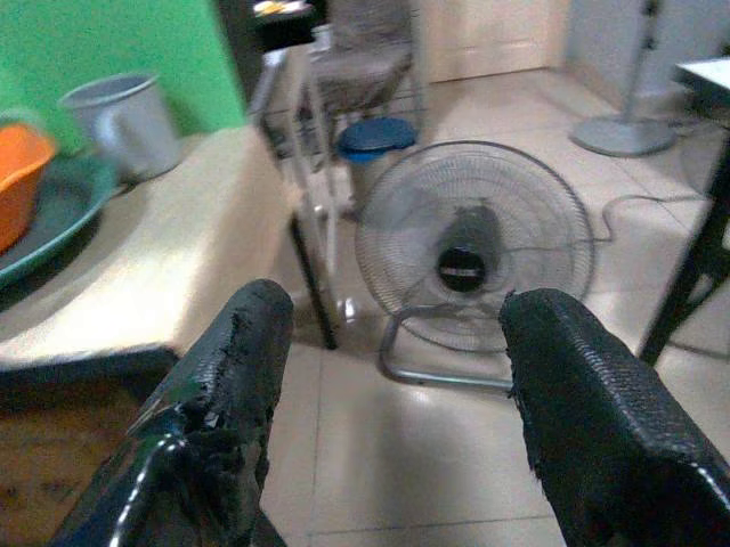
Let me check the distance from pixel 413,358 to pixel 564,282. Answer in inches. Tell me briefly. Somewhere around 14.2 inches.
Say which is nearer to the lens: pixel 154,113 or pixel 564,282. Tell me briefly. Pixel 154,113, by the look of it.
Order pixel 690,311 and pixel 422,432 by distance to the camera: which is closest? Answer in a sentence. Pixel 690,311 is the nearer one.
Which one is more in the foreground, pixel 354,413 or pixel 195,406? Answer in a sentence. That would be pixel 195,406.
Please tell me the depth of pixel 413,358 as seen from the camera. Answer in inches. Tell me briefly. Somewhere near 38.8 inches.
What's the spatial distance between pixel 690,311 and pixel 195,406, in inches? Tell me briefly. Straight line: 28.0 inches.
Distance between pixel 354,413 and pixel 154,113 please
Answer in inches. Answer in a sentence. It comes to 27.4 inches.
